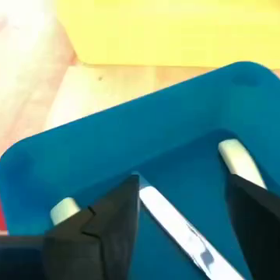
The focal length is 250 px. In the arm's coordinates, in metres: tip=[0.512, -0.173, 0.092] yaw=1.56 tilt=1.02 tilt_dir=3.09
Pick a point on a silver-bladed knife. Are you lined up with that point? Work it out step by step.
Silver-bladed knife: at (176, 226)
Spot straight below the gripper: (165, 243)
Offset right in the image ≈ 0.007 m
Offset up in the image ≈ 0.010 m
Image right, in the arm's axes = (cos(yaw), sin(yaw)) = (cos(1.56), sin(1.56)) = (0.011, 1.000)
Image up, in the arm's axes = (-sin(yaw), cos(yaw)) = (-1.000, 0.011)
Move = offset right × image right + offset up × image up = 0.007 × (0.011, 1.000) + 0.010 × (-1.000, 0.011) = (-0.010, 0.007) m
Target = tip + move = (0.512, -0.173) + (-0.010, 0.007) = (0.502, -0.166) m
Length of the move = √((-0.010)² + 0.007²) = 0.012 m
Lined up (within 0.02 m)? 0.012 < 0.02, so yes
